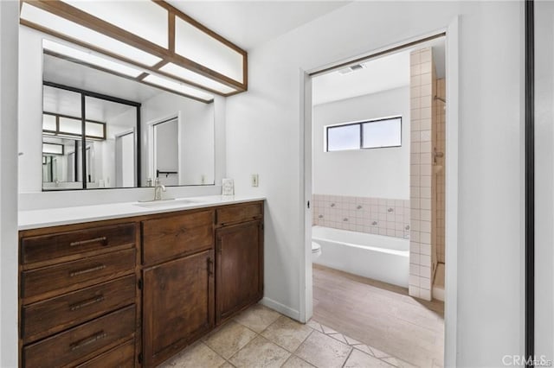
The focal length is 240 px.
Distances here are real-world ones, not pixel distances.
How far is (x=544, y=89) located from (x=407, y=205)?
250 centimetres

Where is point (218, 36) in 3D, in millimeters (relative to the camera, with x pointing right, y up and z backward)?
(-500, 1263, -2070)

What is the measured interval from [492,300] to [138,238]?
1888 mm

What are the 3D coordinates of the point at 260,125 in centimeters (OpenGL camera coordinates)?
(-15, 53, -219)

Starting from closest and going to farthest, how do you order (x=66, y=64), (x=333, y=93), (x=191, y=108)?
(x=66, y=64) → (x=191, y=108) → (x=333, y=93)

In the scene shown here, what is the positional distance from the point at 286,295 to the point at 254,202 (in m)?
0.83

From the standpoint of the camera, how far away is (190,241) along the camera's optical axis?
5.17 feet

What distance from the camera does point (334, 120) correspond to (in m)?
4.03

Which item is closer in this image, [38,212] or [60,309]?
[60,309]

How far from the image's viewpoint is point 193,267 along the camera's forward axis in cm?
160

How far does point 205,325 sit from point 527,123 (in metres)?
2.15

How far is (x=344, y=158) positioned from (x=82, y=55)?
131 inches

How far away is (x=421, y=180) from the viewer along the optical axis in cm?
239

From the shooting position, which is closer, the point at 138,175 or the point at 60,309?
the point at 60,309

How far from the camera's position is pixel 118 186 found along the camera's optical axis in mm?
1775

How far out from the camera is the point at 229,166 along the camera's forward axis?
2.46 meters

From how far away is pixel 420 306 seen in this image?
2.18 metres

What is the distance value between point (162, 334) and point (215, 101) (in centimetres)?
198

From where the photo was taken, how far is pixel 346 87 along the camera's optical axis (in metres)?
3.34

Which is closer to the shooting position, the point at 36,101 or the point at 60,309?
the point at 60,309

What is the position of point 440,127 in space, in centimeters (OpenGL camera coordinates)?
(196, 68, -291)

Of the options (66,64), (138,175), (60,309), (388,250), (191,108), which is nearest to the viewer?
(60,309)

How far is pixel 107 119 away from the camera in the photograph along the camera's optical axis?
175cm
